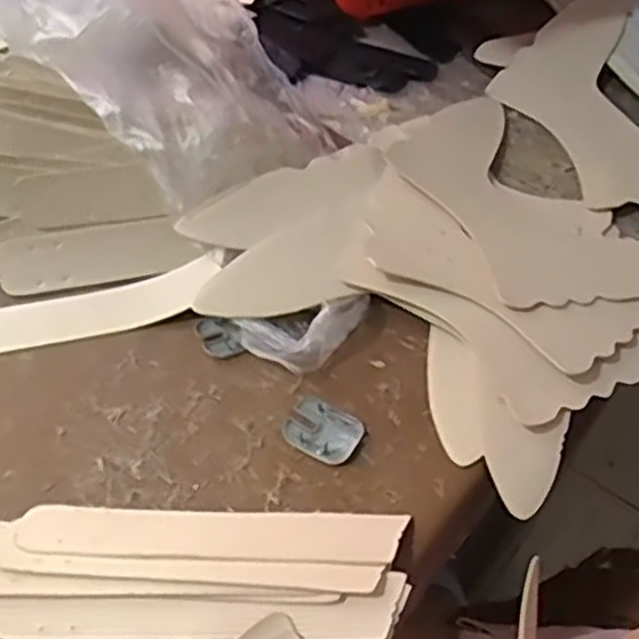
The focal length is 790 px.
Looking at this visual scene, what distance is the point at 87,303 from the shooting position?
475 millimetres

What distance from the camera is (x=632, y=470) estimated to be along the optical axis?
1164 mm

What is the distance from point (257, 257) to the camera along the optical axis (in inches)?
18.44

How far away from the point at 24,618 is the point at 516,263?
317mm

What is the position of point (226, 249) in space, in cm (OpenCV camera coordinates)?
(-5.4, -4.1, 47.1)

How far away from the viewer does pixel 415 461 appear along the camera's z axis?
408 millimetres

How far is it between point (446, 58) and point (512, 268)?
0.797ft

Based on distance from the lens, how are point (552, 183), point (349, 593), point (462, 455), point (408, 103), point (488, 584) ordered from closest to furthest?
point (349, 593), point (462, 455), point (552, 183), point (408, 103), point (488, 584)

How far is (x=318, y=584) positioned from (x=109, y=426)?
148 mm

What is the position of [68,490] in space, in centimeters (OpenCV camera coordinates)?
(-12.8, 8.8, 41.0)

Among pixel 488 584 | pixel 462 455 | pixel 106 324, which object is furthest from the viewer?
pixel 488 584

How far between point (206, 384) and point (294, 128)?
182 mm

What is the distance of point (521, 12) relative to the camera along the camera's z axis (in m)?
0.63

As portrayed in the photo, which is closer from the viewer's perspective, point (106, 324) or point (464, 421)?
point (464, 421)

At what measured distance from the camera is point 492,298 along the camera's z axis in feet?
1.45

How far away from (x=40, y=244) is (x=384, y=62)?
29.3 centimetres

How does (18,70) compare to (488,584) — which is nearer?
(18,70)

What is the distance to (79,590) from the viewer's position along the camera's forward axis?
0.36m

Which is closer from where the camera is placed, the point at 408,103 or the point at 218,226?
the point at 218,226

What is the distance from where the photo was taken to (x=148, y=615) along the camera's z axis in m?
0.36

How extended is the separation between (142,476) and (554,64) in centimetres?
41.3

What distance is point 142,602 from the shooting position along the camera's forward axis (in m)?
0.36

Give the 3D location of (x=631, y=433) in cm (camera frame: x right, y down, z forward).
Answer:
(48.7, 17.8, 118.6)
